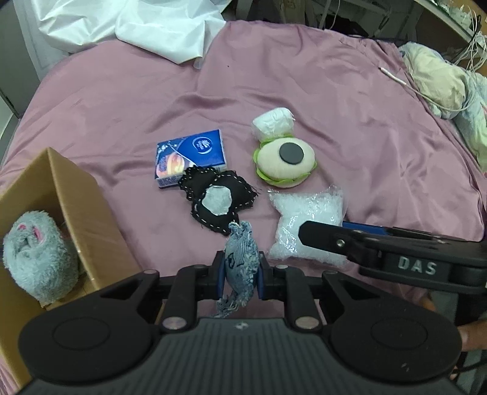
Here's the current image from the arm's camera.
Operator: If the blue tissue pack and the burger-shaped plush near (286,160) traded places in a tray, with the blue tissue pack moving to where the burger-shaped plush near (286,160) is, which way in the image would the blue tissue pack move, left or right?
Options: right | left
Robot: right
Operator: After a quarter turn clockwise of the image, which of the small blue denim plush near (240,252) or the burger-shaped plush near (286,160) lies closer to the right edge?
Options: the small blue denim plush | the burger-shaped plush
Robot: the burger-shaped plush
Operator: Which side of the blue tissue pack, left or right in the camera view, faces away from the burger-shaped plush near (286,160)?
Options: left | right
Robot: left
Operator: If a photographer sorted just the black stitched plush near (216,197) and the small blue denim plush near (240,252) into near and far layers, would the small blue denim plush near (240,252) go in the background or the foreground?
Options: the foreground | the background
Robot: the foreground
Operator: Reading the picture as a north-up map, is the small blue denim plush near (240,252) further south than the blue tissue pack?
Options: yes | no
Robot: yes
